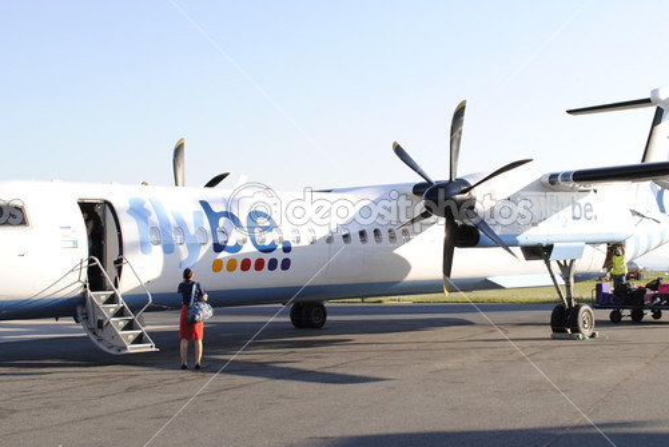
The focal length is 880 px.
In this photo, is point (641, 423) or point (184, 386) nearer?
point (641, 423)

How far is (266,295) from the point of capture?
18.6m

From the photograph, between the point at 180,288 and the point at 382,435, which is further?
the point at 180,288

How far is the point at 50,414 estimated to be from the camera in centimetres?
1041

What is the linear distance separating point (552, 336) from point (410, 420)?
1097 cm

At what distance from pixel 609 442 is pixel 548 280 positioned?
1422cm

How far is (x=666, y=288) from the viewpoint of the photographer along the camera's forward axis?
24.1 m

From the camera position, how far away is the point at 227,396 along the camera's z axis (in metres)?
11.5

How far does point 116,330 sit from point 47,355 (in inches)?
127

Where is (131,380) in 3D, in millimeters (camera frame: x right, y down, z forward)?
(-3033, 2369, 13359)

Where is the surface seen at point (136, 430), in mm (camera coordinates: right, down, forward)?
(-2040, 2150, 9236)

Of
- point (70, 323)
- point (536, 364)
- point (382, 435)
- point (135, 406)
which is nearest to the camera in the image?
point (382, 435)

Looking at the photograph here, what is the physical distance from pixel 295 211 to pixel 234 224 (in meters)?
1.80

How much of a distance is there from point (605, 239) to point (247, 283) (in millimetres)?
8944

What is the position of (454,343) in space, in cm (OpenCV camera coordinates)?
(259, 258, 1868)

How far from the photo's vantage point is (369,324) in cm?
2485

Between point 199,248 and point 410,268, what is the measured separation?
5736 mm

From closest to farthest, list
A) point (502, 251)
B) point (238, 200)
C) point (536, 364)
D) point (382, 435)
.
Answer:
point (382, 435)
point (536, 364)
point (238, 200)
point (502, 251)

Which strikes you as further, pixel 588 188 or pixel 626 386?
pixel 588 188

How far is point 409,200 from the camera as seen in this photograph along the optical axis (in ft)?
68.3

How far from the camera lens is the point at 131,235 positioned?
53.3ft

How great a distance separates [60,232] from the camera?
15.6 metres

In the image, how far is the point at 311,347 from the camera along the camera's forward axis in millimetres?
18477
